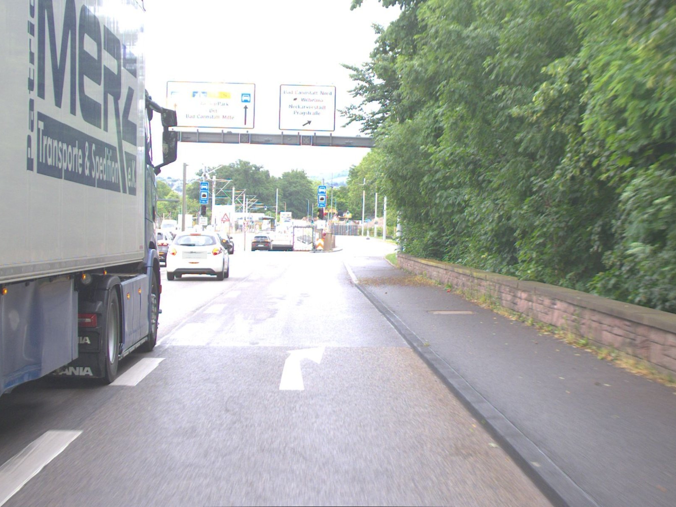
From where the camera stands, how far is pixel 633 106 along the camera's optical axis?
1726 centimetres

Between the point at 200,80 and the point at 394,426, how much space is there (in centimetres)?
5671

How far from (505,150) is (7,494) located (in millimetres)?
20377

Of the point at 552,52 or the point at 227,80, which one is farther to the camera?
the point at 227,80

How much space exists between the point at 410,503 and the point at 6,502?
87.6 inches

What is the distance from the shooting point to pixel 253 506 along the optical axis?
7.95m

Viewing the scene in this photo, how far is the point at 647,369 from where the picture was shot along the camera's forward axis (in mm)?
14689

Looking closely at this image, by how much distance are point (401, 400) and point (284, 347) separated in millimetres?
5379

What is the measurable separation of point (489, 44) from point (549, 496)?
1782 centimetres

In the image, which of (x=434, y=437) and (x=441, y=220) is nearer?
(x=434, y=437)

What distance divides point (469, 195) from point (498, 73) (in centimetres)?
1051

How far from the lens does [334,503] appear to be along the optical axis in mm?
8139

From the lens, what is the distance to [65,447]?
32.6ft

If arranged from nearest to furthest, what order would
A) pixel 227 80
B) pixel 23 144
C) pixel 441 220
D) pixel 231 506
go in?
1. pixel 231 506
2. pixel 23 144
3. pixel 441 220
4. pixel 227 80

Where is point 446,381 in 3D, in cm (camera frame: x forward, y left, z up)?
(1470, -110, -129)

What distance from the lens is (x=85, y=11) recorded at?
444 inches

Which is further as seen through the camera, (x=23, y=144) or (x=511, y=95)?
(x=511, y=95)

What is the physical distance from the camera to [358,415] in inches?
469

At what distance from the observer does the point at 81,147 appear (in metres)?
11.3

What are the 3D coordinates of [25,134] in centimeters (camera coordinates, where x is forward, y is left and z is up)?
(910, 197, 75)

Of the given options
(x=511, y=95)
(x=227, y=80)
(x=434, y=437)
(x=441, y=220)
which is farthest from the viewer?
(x=227, y=80)

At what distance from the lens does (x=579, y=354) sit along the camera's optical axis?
662 inches

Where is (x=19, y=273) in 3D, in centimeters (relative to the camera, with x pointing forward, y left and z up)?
(906, 200, -12)
